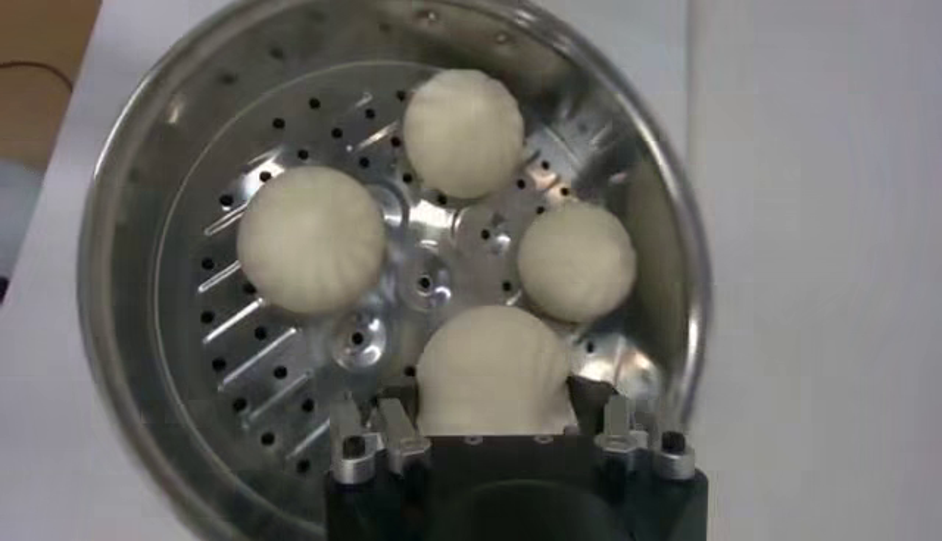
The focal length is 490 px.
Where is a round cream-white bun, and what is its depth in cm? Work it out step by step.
Position in the image: (312, 234)
Edge pixels: (237, 240), (384, 240)
Apparent size = 384 − 237 = 147 px
True size ≈ 7.0 cm
Depth = focal length × true size / apparent size = 490 × 7.0 / 147 = 23.3 cm
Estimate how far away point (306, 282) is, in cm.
23.3
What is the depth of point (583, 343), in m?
0.310
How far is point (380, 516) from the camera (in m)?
0.129
